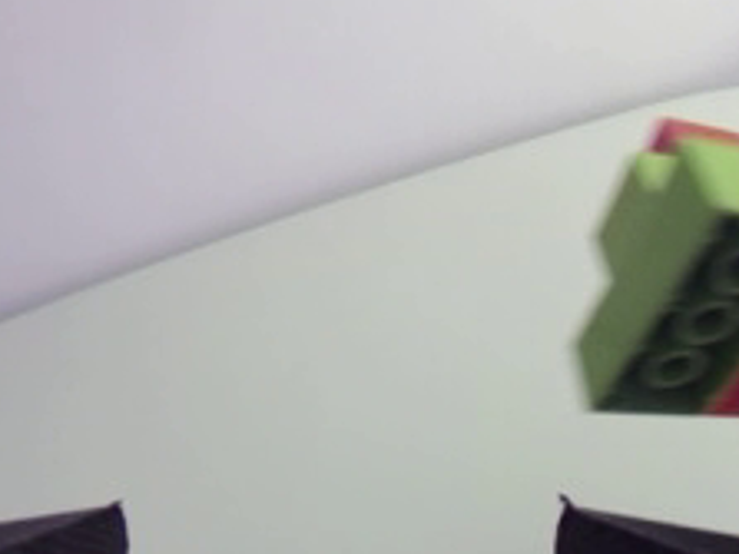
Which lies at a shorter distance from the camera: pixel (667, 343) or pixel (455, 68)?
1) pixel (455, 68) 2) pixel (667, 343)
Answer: 2
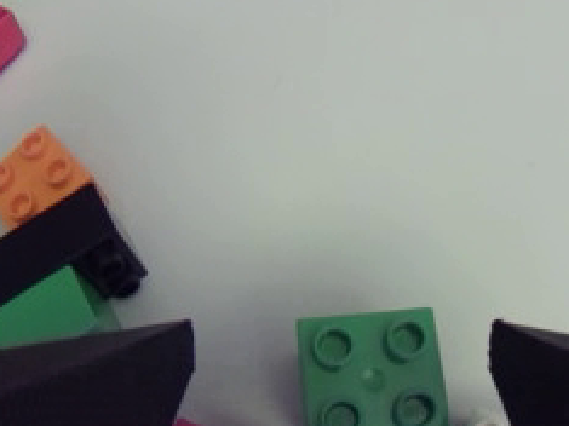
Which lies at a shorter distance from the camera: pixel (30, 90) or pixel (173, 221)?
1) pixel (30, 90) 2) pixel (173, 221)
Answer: 2
